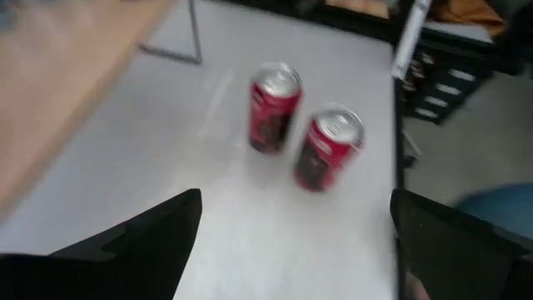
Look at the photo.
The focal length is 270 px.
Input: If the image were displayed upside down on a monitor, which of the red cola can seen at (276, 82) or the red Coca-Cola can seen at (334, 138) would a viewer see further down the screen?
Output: The red cola can
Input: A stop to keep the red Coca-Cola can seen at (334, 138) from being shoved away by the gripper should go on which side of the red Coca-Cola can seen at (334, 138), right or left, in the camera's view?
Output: Right
